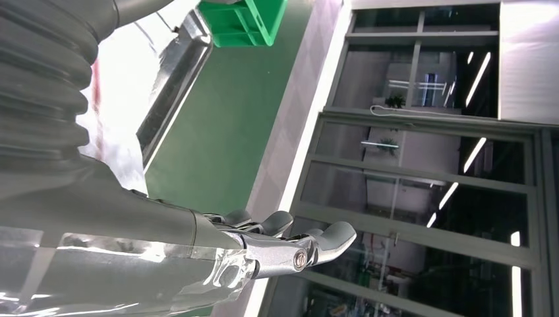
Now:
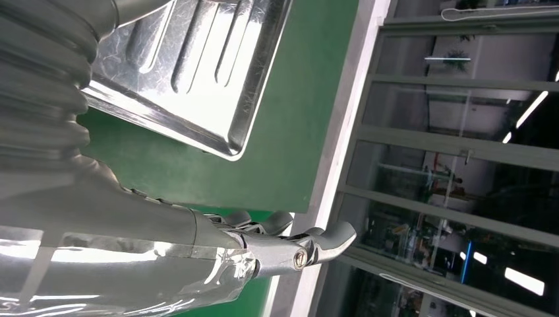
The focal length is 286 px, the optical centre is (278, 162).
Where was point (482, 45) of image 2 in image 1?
[405, 138]
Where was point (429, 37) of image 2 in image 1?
[363, 127]
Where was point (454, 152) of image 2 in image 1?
[384, 233]
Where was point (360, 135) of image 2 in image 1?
[298, 212]
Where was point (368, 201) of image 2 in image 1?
[306, 280]
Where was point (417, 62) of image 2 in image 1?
[354, 146]
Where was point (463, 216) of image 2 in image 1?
[397, 299]
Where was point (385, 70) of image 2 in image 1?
[324, 152]
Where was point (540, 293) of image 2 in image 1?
out of view
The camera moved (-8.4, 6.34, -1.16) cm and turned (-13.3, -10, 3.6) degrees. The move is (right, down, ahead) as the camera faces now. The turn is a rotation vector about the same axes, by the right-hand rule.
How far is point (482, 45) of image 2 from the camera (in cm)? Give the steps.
In image 1: (405, 138)
Lens distortion: small
Without the rotation = (405, 138) rotated by (13.3, 10, -3.6) degrees = (476, 51)
Disparity in x = 476 - 482 = -6 px, too small to triangulate
Depth ~ 261.8 cm
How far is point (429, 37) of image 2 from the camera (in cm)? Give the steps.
In image 1: (363, 127)
Lens distortion: small
Without the rotation = (363, 127) rotated by (13.3, 10, -3.6) degrees = (424, 43)
Disparity in y = 43 - 37 = 6 px, too small to triangulate
Depth ~ 284.4 cm
